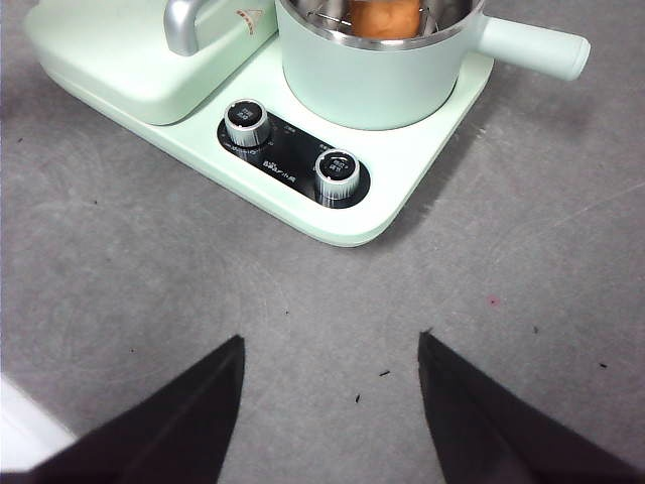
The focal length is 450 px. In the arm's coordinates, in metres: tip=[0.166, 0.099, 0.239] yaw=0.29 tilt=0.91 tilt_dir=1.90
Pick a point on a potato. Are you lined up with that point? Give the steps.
Potato: pixel (383, 17)
Where the gripper would land if lowered straight down: (340, 450)
Offset right in the image: about 0.032 m
Offset up in the image: about 0.267 m
Image right, in the arm's axes = (cos(yaw), sin(yaw)) = (cos(0.29), sin(0.29)) = (0.958, 0.286)
Image up, in the arm's axes = (-sin(yaw), cos(yaw)) = (-0.286, 0.958)
Move = offset right * image right + offset up * image up = 0.032 * (0.958, 0.286) + 0.267 * (-0.286, 0.958) = (-0.046, 0.265) m
Target = tip + move = (0.166, 0.099) + (-0.046, 0.265) = (0.120, 0.364) m
Distance to move = sqrt((-0.046)^2 + 0.265^2) = 0.269 m
Lined up (within 0.02 m)? 0.269 >= 0.02, so no
